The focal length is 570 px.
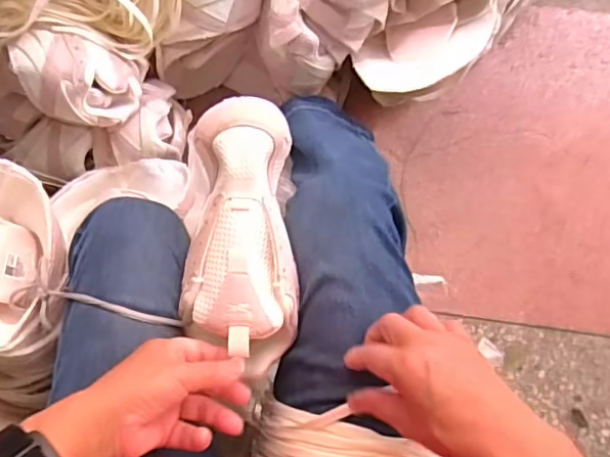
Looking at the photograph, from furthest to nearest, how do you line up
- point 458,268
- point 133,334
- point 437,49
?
point 458,268
point 437,49
point 133,334

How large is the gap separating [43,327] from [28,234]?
0.12 m

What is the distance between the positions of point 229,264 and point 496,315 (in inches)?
23.35

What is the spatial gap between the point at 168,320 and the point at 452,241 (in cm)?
56.2

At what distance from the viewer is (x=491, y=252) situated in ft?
2.98

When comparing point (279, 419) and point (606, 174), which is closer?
point (279, 419)

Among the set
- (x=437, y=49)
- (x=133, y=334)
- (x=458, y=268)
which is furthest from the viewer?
(x=458, y=268)

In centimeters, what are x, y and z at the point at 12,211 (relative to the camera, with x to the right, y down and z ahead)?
(-29.7, -1.8, 54.7)

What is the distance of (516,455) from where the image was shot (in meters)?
0.33

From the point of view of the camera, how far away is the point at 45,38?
0.62m

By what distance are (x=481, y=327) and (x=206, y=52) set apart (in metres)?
0.57

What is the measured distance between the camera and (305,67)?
74.1cm

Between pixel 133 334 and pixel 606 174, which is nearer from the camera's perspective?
pixel 133 334

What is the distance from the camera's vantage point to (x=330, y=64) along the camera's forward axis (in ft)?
2.51

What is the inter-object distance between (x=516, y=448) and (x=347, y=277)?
0.576ft

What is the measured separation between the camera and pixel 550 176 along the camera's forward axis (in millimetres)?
942

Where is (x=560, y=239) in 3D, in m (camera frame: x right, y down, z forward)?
(0.386, 0.021, 0.936)

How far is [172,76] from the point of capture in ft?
2.83

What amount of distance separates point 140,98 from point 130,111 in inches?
1.12

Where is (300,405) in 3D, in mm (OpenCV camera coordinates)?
(-5, 145, 459)

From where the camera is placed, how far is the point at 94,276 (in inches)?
17.40

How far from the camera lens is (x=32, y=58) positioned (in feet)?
2.01

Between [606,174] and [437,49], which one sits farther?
[606,174]
